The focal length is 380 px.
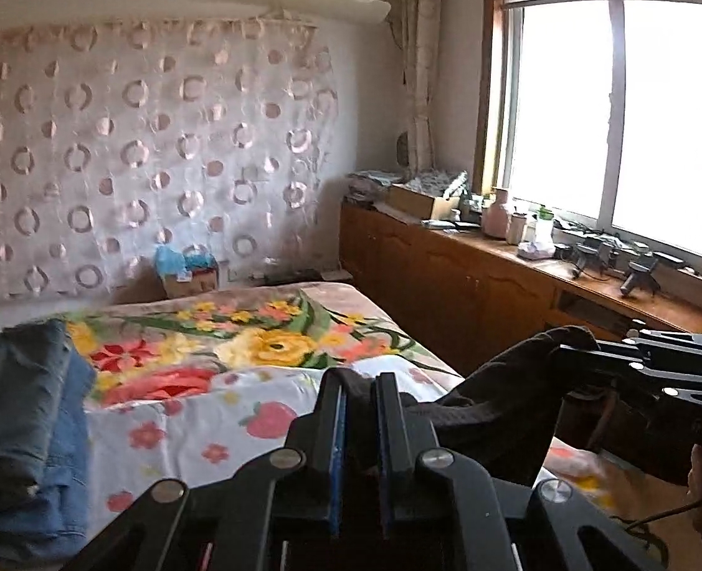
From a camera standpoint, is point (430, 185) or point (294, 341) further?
point (430, 185)

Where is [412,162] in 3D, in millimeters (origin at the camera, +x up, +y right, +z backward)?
(751, 373, -2235)

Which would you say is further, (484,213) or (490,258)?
(484,213)

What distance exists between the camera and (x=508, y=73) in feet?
5.870

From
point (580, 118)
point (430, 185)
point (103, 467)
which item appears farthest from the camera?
point (430, 185)

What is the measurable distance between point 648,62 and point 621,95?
23.8cm

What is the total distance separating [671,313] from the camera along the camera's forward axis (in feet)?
3.203

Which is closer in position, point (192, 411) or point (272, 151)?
point (192, 411)

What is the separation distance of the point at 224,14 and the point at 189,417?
6.810ft

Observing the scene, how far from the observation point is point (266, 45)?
1815 millimetres

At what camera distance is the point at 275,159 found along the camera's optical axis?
6.848 ft

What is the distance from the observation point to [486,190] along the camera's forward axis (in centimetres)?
201.3

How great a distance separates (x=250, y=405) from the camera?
1.725 feet

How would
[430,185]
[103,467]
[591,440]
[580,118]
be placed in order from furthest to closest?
1. [430,185]
2. [580,118]
3. [591,440]
4. [103,467]

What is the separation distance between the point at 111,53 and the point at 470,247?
2041 millimetres

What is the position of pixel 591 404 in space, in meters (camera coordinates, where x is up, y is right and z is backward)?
(-0.528, 1.060, -1.396)

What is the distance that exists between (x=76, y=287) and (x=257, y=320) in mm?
1228

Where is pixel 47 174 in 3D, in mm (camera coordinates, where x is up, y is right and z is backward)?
(561, -1556, -1440)

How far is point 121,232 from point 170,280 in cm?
39.9

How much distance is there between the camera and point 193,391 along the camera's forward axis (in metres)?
0.928

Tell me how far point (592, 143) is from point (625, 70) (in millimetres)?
427

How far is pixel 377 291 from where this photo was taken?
2238 mm

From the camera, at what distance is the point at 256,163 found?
6.704 feet
